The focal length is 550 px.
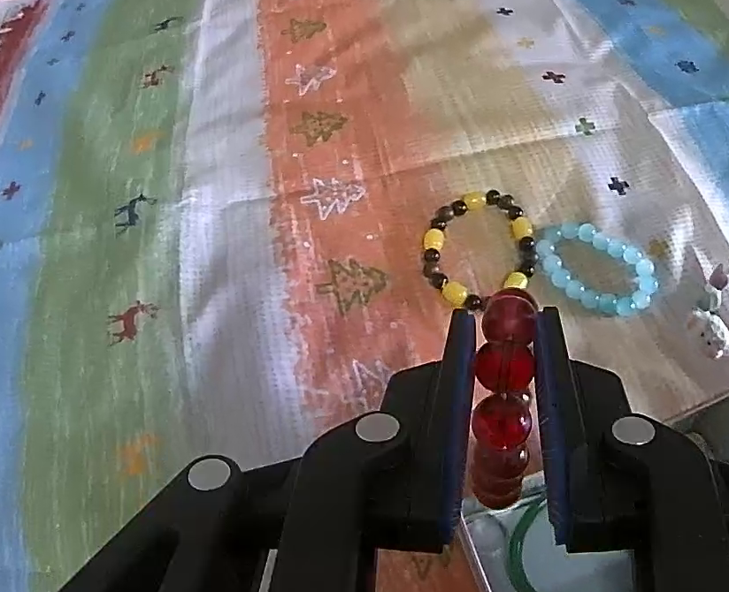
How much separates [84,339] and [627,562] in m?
0.324

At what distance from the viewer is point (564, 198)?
1.102ft

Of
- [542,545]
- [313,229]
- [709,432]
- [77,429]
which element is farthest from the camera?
[313,229]

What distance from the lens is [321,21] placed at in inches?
18.07

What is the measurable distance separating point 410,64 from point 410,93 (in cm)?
3.7

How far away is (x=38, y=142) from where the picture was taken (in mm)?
406

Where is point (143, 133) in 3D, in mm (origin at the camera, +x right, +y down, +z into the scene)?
(-183, -118, 399)

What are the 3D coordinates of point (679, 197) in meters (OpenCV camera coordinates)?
(0.215, -0.064, 0.324)

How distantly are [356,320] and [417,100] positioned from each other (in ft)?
0.619

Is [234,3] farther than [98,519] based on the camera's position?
Yes

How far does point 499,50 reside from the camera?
1.371 feet

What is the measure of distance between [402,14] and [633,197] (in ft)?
0.908

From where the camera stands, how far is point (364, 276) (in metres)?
0.325

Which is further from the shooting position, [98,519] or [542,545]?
[98,519]

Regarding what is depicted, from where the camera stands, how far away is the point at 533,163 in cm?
35.1

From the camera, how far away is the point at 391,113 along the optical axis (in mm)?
391

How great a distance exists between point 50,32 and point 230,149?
1.132 ft

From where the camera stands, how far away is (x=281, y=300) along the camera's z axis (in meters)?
0.318

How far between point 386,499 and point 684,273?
0.300 metres

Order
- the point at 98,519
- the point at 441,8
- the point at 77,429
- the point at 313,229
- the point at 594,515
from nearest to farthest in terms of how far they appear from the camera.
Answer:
the point at 594,515
the point at 98,519
the point at 77,429
the point at 313,229
the point at 441,8

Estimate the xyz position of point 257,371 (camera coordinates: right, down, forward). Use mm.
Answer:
(-59, 42, 295)

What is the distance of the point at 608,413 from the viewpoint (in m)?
0.079

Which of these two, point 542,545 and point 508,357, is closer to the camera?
point 508,357
